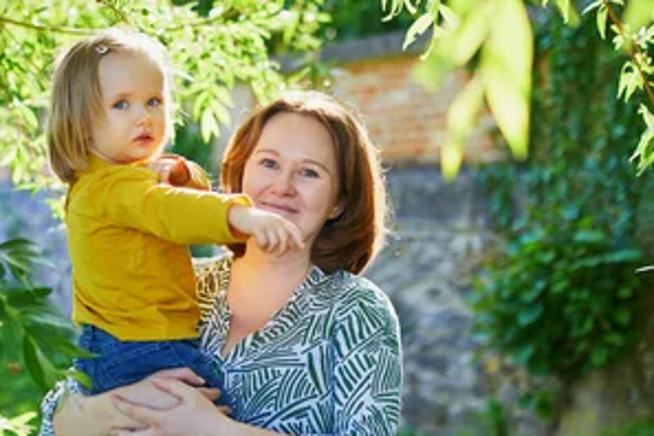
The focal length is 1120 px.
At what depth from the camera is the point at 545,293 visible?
5785 mm

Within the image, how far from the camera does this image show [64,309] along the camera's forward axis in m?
9.94

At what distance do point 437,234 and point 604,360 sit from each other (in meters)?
1.53

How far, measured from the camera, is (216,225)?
2.00 meters

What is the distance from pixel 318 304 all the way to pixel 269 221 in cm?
30

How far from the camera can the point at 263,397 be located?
214 cm

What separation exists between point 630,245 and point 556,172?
2.11 ft

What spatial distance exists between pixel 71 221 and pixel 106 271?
13 cm

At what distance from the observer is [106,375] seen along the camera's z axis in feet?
7.33

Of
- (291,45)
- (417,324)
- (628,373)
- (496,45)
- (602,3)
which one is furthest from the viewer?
(417,324)

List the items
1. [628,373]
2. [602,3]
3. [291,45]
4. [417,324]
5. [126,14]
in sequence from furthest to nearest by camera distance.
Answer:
[417,324], [628,373], [291,45], [126,14], [602,3]

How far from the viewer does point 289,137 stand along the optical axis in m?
2.24

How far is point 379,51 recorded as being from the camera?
691 cm

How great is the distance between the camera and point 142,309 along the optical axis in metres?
2.20

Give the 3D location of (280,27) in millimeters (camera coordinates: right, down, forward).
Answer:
(-140, -567, 3399)

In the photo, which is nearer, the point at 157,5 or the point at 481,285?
the point at 157,5

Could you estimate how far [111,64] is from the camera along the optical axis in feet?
7.37

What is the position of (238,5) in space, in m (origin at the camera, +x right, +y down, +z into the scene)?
(-0.26, -0.61, 3.27)

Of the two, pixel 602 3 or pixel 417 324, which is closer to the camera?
pixel 602 3

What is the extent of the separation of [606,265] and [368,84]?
224 cm

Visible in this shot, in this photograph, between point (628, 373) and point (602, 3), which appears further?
point (628, 373)

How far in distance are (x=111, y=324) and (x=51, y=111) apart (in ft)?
1.49

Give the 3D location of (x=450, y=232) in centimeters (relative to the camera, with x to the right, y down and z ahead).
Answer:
(72, 9, 666)
